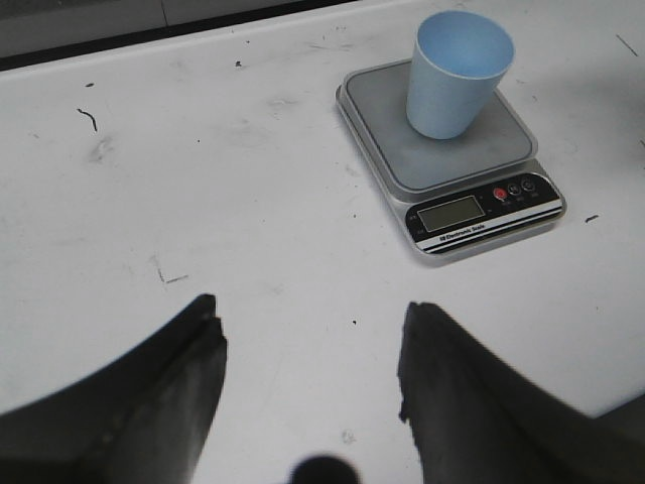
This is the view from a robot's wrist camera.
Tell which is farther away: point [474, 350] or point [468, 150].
point [468, 150]

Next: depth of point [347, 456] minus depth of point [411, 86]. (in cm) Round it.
approximately -7 centimeters

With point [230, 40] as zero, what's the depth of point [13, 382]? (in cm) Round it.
approximately -19 centimeters

